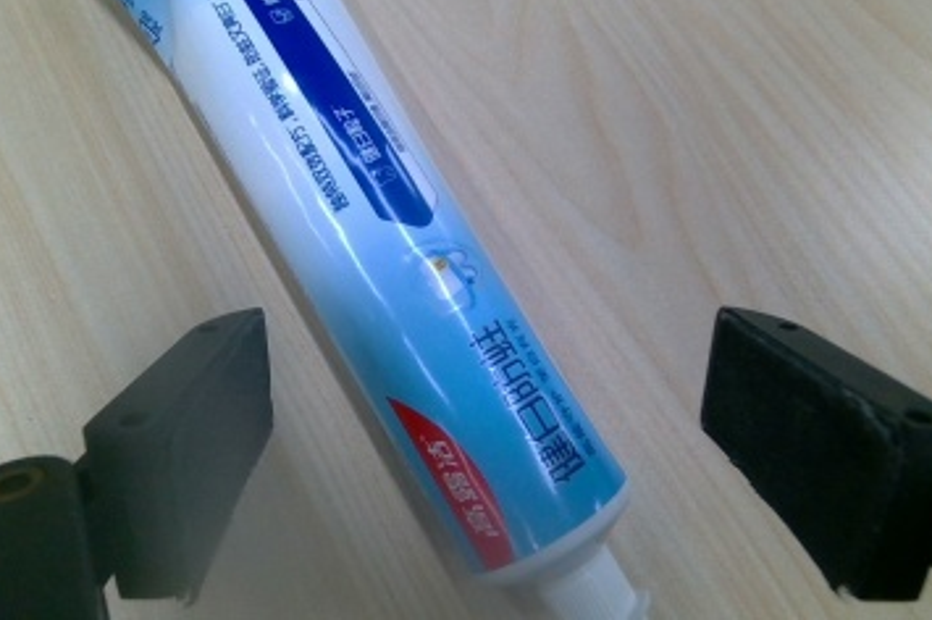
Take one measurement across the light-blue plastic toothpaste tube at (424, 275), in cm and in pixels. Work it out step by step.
True span ≈ 3.6 cm
Opposite edges: (332, 333), (477, 243)
Span in the image = √((477 − 332)² + (333 − 243)²) = 171 px
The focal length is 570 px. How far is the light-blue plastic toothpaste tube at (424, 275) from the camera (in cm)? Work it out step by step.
Depth = focal length × true span ÷ span in the image = 570 × 3.6 ÷ 171 = 12.0 cm
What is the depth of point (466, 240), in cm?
11.8
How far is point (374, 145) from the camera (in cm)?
12.1
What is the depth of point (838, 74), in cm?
17.0
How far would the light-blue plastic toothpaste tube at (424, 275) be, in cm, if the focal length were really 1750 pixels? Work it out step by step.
Depth = focal length × true span ÷ span in the image = 1750 × 3.6 ÷ 171 = 36.8 cm
